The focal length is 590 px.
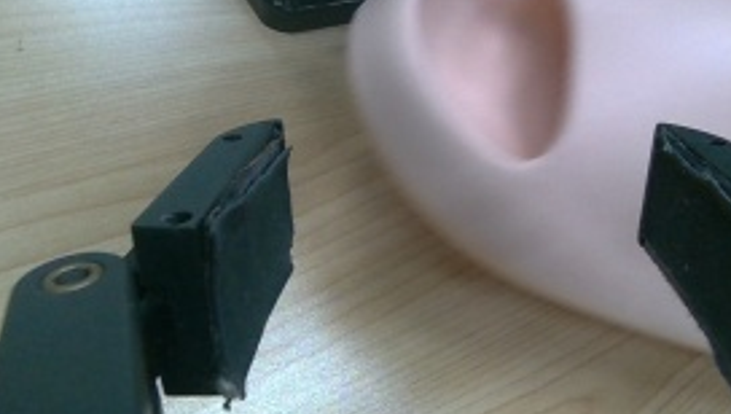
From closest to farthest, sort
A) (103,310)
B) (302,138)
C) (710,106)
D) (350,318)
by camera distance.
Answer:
1. (103,310)
2. (710,106)
3. (350,318)
4. (302,138)

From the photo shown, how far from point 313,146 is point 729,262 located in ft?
0.548

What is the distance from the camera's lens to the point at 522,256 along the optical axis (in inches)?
6.72

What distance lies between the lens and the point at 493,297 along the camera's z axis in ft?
0.665

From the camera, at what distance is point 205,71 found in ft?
0.784

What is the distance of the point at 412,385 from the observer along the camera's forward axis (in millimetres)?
179

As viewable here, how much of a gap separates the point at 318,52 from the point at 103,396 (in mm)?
219

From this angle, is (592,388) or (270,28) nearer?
(592,388)

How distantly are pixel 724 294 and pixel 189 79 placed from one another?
0.205m

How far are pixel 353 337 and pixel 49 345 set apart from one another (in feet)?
0.412

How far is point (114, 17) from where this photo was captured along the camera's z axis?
9.71 inches

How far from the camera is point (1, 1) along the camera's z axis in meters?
0.239

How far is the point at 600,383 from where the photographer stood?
0.627ft

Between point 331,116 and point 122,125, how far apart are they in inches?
2.99

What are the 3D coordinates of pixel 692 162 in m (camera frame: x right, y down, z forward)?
(0.054, -0.007, 0.090)

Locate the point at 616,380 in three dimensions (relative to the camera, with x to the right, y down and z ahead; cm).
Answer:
(8.6, 5.9, 19.3)

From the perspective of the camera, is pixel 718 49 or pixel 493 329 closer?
pixel 718 49

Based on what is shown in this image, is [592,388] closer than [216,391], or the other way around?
[216,391]

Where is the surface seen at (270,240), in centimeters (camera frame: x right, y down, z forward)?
(-1.5, 0.5, 9.9)

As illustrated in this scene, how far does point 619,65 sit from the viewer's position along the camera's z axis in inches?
6.41

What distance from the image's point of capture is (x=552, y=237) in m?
0.164

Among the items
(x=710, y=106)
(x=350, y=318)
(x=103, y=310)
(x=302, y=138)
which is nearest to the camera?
(x=103, y=310)
